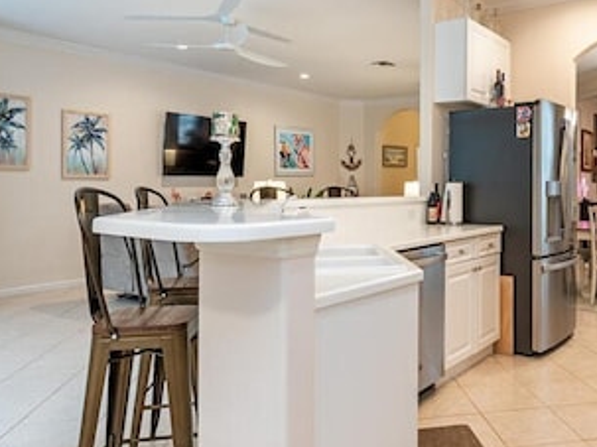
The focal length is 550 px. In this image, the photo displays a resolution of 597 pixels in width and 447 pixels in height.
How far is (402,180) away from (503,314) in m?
7.25

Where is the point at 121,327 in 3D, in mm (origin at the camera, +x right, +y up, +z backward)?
(-462, -281, -1704)

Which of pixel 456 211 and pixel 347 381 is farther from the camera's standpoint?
pixel 456 211

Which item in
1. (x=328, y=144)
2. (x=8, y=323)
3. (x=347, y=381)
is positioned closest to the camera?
(x=347, y=381)

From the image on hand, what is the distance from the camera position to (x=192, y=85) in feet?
25.2

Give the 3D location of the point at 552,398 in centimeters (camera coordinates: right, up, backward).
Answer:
(140, -97, -286)

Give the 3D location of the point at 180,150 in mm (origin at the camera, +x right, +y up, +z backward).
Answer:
(-1406, 957, -7459)

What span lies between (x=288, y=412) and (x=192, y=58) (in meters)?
6.35

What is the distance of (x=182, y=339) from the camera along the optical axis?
65.7 inches

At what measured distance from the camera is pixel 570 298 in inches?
149

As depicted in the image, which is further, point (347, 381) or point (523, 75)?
point (523, 75)

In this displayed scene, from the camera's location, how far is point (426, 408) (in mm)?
2932

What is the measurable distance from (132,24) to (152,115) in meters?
1.70

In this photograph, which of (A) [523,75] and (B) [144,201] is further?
(A) [523,75]

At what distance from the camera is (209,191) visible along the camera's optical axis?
7732 mm

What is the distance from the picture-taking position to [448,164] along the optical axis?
3945 mm

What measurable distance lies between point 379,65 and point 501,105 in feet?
11.2

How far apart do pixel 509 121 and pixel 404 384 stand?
2.43m

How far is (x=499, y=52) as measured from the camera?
13.1 feet

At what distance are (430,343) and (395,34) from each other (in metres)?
3.72

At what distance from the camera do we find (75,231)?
6.59 metres

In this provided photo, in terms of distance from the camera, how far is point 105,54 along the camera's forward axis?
22.3ft

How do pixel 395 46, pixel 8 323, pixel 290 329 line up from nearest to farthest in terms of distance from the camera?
1. pixel 290 329
2. pixel 8 323
3. pixel 395 46
